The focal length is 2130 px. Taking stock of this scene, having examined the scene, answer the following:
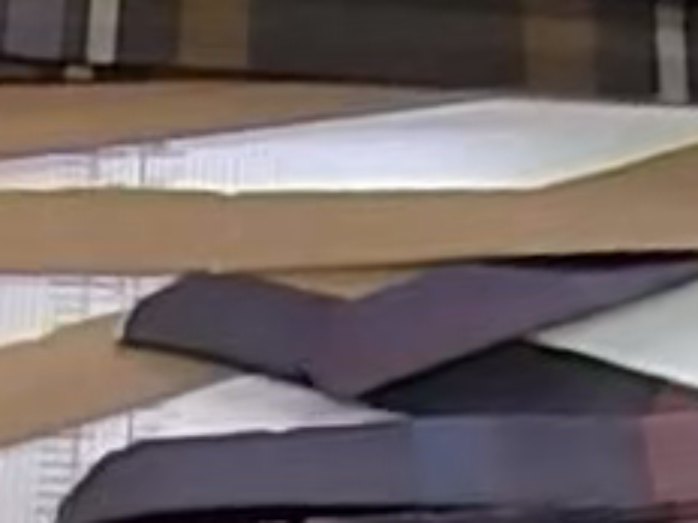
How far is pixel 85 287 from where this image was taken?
14.51 inches

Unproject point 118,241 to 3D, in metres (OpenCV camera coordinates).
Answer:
(-0.041, -0.003, 0.380)

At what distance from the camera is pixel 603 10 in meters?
0.414

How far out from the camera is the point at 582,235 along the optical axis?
0.380m

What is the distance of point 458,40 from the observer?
411 mm

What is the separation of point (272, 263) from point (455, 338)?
0.125ft

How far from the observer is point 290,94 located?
406mm

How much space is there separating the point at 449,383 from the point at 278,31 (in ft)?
0.312

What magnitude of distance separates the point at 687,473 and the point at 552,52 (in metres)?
0.110

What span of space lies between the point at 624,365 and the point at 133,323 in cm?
8.3

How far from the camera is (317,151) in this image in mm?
399

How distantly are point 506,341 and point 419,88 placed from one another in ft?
0.230

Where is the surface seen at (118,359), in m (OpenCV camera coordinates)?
(-0.039, 0.016, 0.357)

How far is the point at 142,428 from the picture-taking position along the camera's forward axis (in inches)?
13.61

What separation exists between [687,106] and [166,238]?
10.6cm

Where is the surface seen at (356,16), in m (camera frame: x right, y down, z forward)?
(0.001, -0.047, 0.412)

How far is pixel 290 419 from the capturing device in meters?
0.347

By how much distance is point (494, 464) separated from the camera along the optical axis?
333 millimetres
